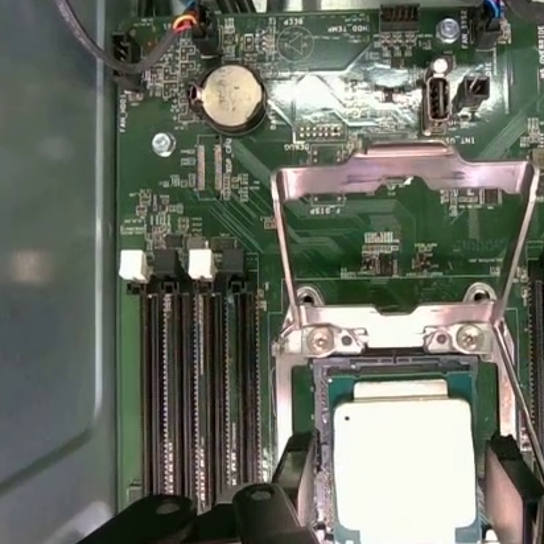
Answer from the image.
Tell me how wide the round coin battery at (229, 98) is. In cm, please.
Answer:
2.4 cm
